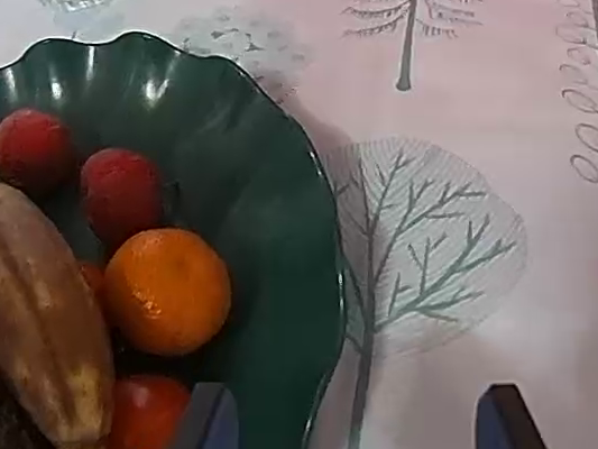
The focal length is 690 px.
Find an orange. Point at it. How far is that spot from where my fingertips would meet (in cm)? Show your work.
Where the fingertips would meet: pixel (360, 411), depth ≈ 12.9 cm
Orange: pixel (168, 293), depth ≈ 19.8 cm
Forward = object depth - fingertip depth = 19.8 - 12.9 = 6.9 cm
Right of the fingertips ≈ -5.6 cm
Down from the fingertips ≈ -1.6 cm
Straight-line distance = sqrt(forward^2 + right^2 + down^2) = sqrt(6.9^2 + (-5.6)^2 + (-1.6)^2) = 9.0 cm
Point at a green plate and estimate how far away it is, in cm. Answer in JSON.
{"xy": [242, 166], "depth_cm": 24.2}
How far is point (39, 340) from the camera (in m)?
0.159
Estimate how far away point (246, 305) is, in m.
0.218
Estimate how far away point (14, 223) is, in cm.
18.1
